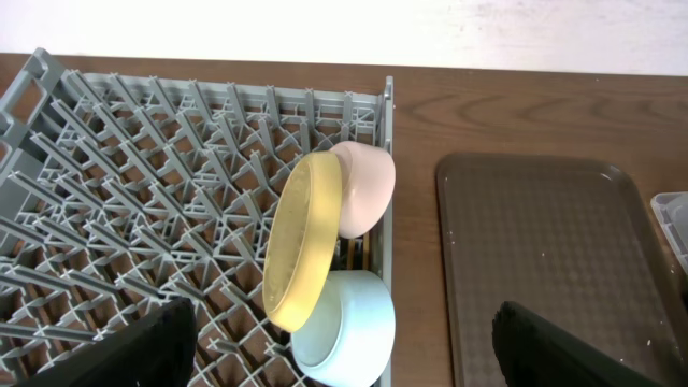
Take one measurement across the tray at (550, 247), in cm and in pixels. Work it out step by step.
Actual span ~ 30.5 cm
Edges: (446, 270), (666, 269)
Apparent span = sqrt((666 - 446)**2 + (270 - 269)**2) = 220 px
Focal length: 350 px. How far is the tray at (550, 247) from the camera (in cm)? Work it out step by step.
Distance from the camera = focal length * actual span / apparent span = 350 * 30.5 / 220 = 48.5 cm
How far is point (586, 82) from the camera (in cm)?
63.1
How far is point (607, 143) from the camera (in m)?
0.57
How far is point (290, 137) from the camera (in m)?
0.52
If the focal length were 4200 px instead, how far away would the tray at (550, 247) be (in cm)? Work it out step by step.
Distance from the camera = focal length * actual span / apparent span = 4200 * 30.5 / 220 = 582.3 cm
